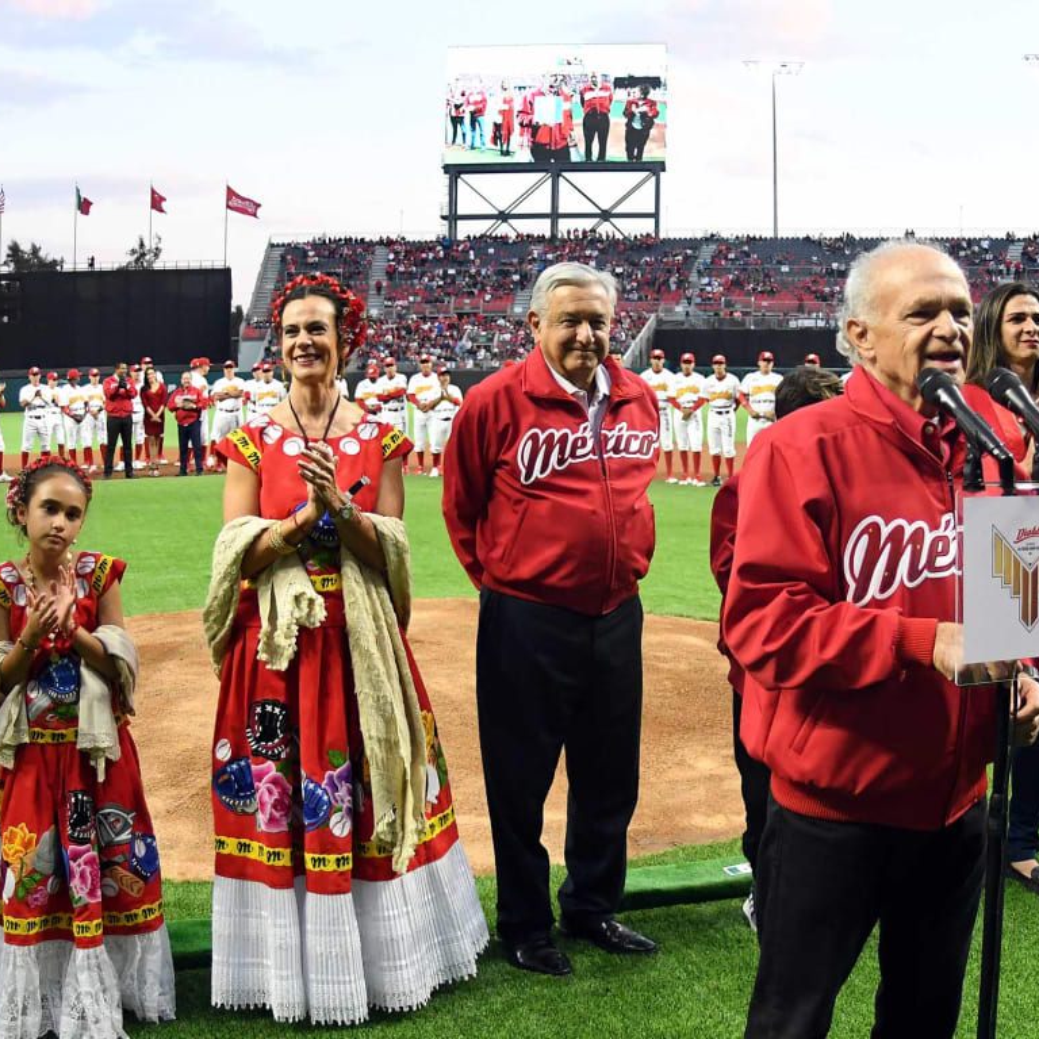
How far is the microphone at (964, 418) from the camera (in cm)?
233.4
